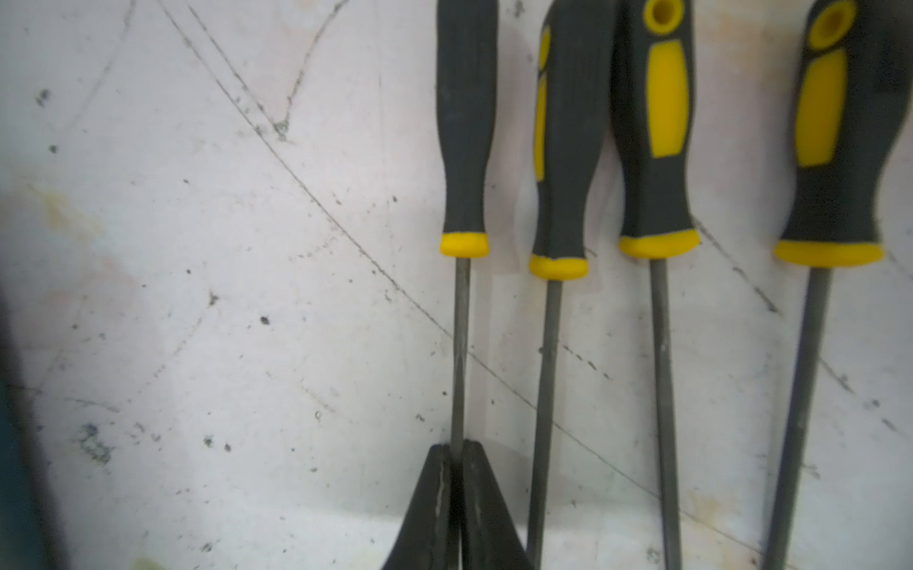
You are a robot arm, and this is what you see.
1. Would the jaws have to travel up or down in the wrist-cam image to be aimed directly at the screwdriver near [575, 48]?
up
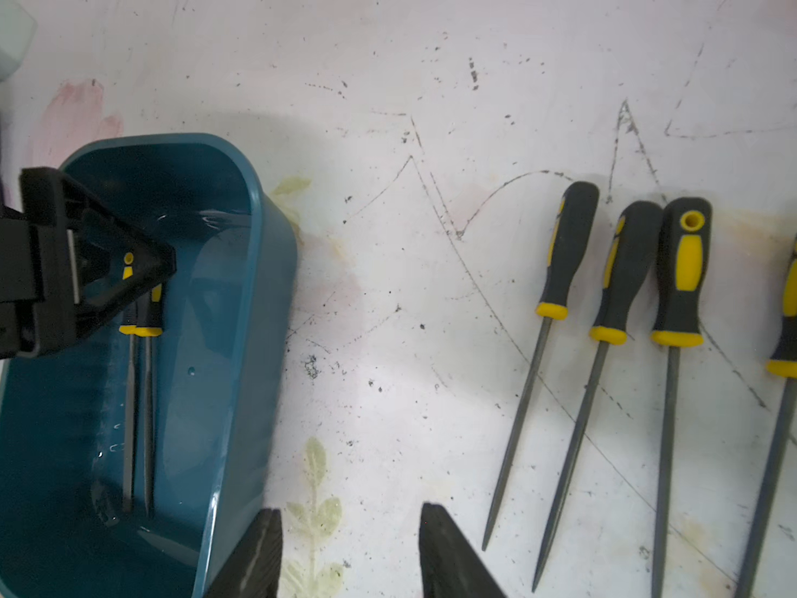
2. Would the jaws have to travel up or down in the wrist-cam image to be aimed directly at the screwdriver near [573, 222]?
up
